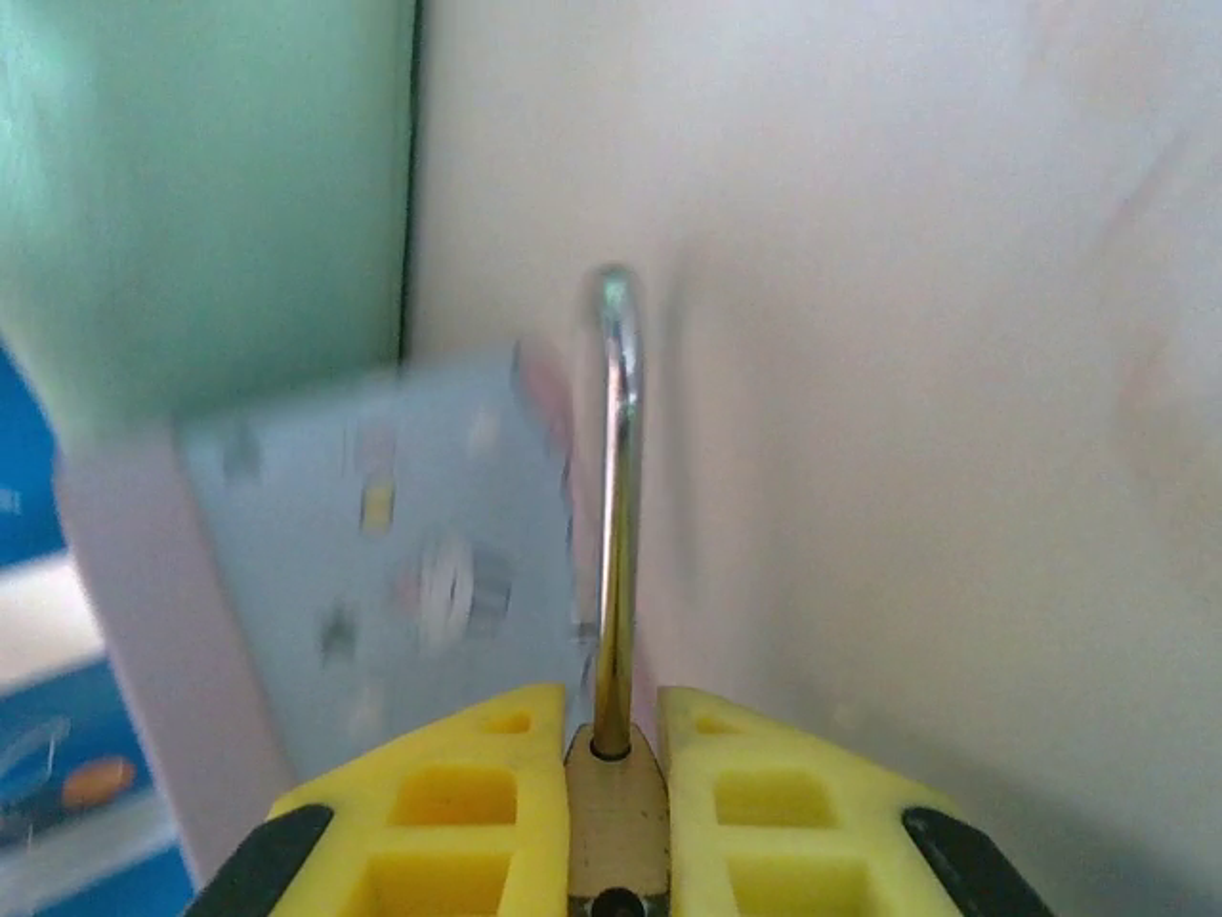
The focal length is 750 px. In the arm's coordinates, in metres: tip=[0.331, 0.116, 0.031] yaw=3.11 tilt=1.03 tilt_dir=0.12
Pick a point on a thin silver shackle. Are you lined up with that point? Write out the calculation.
Thin silver shackle: pixel (611, 478)
Spot straight below the gripper: (748, 660)
Error right in the image ≈ -0.015 m
Error up in the image ≈ 0.027 m
Image right, in the arm's axes = (cos(yaw), sin(yaw)) = (cos(3.11), sin(3.11)) = (-1.000, 0.032)
Image up, in the arm's axes = (-sin(yaw), cos(yaw)) = (-0.032, -1.000)
Move = error right × image right + error up × image up = -0.015 × (-1.000, 0.032) + 0.027 × (-0.032, -1.000) = (0.014, -0.027) m
Goal = tip + move = (0.331, 0.116) + (0.014, -0.027) = (0.345, 0.089) m
Length of the move = √(0.014² + (-0.027)²) = 0.030 m
Lined up (within 0.02 m)? 0.030 ≥ 0.02, so no
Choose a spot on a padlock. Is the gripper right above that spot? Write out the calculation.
Padlock: pixel (615, 818)
Spot straight below the gripper: (748, 660)
Error right in the image ≈ 0.015 m, ignoring height (the point only appears left of the landing spot because of the viewpoint)
Error up in the image ≈ 0.009 m, ignoring height (the point only appears below the landing spot because of the viewpoint)
Image right, in the arm's axes = (cos(yaw), sin(yaw)) = (cos(3.11), sin(3.11)) = (-1.000, 0.032)
Image up, in the arm's axes = (-sin(yaw), cos(yaw)) = (-0.032, -1.000)
Move = error right × image right + error up × image up = 0.015 × (-1.000, 0.032) + 0.009 × (-0.032, -1.000) = (-0.015, -0.009) m
Goal = tip + move = (0.331, 0.116) + (-0.015, -0.009) = (0.316, 0.107) m
Length of the move = √((-0.015)² + (-0.009)²) = 0.017 m
Lined up (within 0.02 m)? 0.017 < 0.02, so yes
